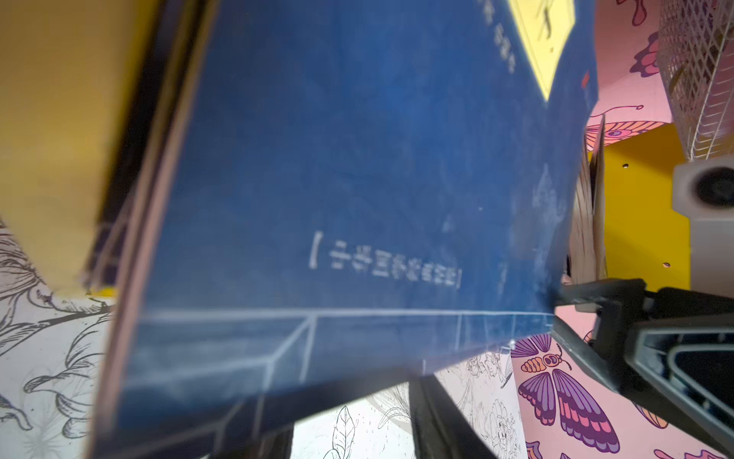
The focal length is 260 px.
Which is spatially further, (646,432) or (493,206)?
(646,432)

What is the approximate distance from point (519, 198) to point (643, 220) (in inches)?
14.90

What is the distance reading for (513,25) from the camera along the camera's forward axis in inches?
3.34

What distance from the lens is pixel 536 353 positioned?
654 millimetres

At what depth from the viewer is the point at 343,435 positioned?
25.1cm

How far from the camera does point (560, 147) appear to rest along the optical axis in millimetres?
130

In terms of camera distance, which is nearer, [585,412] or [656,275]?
[656,275]

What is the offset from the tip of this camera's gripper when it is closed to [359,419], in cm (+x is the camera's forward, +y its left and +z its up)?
(17.5, -0.9, -13.9)

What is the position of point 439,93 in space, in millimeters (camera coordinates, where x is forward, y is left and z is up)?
(63, -21, 30)

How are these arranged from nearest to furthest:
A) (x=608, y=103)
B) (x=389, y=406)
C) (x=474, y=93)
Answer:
(x=474, y=93), (x=389, y=406), (x=608, y=103)

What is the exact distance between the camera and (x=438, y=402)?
67mm

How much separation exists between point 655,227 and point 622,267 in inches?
2.25

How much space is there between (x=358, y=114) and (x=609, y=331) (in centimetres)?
21.8

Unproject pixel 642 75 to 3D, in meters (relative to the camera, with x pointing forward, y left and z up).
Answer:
(0.371, -0.418, 0.199)

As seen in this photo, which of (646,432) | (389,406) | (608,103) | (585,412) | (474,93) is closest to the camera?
(474,93)

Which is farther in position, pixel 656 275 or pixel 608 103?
pixel 608 103

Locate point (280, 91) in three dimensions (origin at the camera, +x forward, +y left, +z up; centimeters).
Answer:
(4.4, 1.2, 2.1)

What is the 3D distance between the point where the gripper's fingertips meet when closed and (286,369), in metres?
0.046

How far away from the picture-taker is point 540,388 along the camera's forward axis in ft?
2.062

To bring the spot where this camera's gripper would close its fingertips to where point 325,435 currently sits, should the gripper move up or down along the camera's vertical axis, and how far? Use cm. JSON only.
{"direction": "down", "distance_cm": 13.1}

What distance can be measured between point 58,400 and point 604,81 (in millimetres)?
648

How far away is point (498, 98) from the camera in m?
0.083

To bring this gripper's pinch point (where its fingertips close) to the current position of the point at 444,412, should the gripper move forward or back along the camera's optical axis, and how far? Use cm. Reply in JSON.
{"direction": "back", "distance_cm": 3.0}

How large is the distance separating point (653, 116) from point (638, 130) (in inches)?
1.26

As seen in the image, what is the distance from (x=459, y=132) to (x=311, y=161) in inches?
1.78

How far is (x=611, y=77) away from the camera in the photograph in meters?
0.375

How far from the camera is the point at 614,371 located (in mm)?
161
